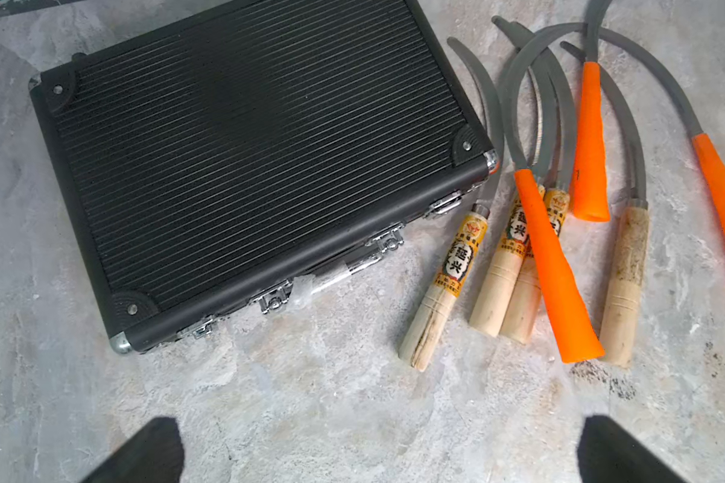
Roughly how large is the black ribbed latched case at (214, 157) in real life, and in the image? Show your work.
Real size ≈ 29.2 cm
Edge pixels: (71, 221), (444, 55)
Size in pixels = √((444 − 71)² + (221 − 55)²) = 408 px
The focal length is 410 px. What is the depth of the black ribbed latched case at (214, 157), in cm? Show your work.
Distance from the camera = focal length × real size / size in pixels = 410 × 29.2 / 408 = 29.3 cm
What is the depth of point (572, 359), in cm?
29.1
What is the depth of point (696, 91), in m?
0.402
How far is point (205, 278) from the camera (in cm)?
27.5
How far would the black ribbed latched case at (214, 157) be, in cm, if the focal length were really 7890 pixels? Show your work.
Distance from the camera = focal length × real size / size in pixels = 7890 × 29.2 / 408 = 564.7 cm
